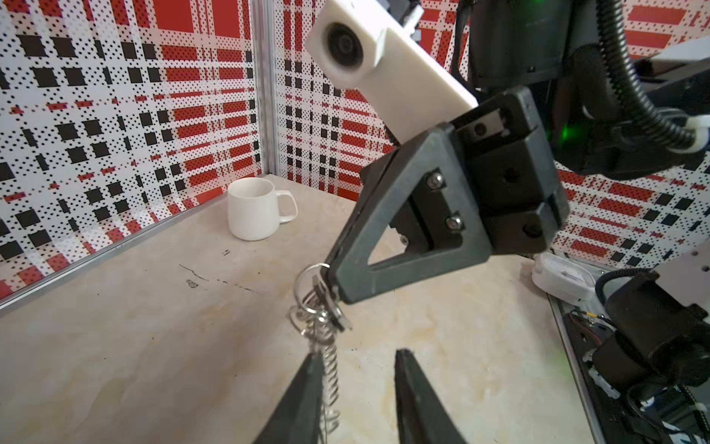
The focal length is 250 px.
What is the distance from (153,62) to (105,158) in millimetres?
174

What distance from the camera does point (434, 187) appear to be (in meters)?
0.118

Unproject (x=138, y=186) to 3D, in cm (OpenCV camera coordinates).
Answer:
(-41.2, -6.4, 49.1)

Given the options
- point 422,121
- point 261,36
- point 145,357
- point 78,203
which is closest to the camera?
point 422,121

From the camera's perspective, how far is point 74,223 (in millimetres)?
423

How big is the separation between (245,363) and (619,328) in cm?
44.5

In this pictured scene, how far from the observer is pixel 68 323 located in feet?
1.064

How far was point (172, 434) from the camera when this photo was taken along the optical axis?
0.823 feet

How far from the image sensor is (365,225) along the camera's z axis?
10.4cm

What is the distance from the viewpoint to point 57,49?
34.4 centimetres

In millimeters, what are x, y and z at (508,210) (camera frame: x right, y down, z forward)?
(72, -5, 118)

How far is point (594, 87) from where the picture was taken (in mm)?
151

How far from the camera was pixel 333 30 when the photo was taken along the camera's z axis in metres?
0.117

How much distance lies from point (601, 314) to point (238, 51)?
86.9cm

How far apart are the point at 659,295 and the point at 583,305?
0.186 meters

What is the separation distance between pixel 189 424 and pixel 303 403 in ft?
0.930

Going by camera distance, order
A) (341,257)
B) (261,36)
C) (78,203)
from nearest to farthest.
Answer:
(341,257), (78,203), (261,36)

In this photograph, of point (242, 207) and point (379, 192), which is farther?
point (242, 207)

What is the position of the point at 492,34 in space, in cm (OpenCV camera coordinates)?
(8.5, -10.7, 15.4)

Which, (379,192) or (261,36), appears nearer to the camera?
(379,192)

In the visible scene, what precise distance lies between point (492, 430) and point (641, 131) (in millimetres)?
301

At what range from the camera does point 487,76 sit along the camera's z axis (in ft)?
0.540

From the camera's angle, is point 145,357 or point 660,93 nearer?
point 660,93
